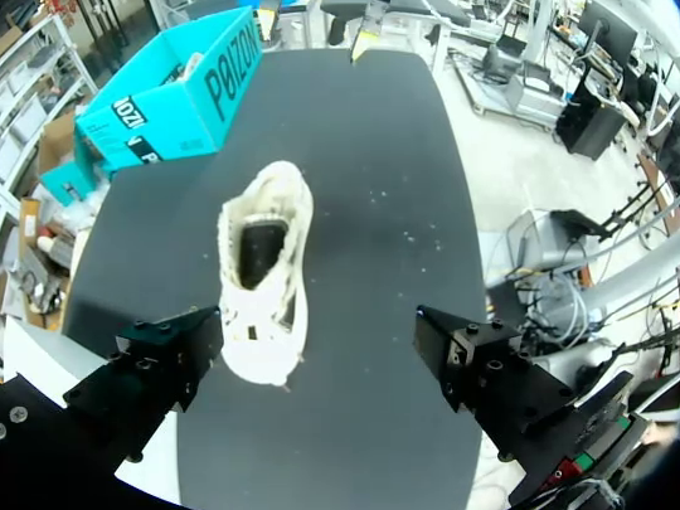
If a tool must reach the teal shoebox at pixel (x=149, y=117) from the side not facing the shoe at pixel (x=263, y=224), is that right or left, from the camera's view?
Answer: left
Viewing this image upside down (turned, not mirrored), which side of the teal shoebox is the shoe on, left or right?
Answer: left
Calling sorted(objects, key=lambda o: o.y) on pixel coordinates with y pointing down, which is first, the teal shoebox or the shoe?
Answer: the teal shoebox
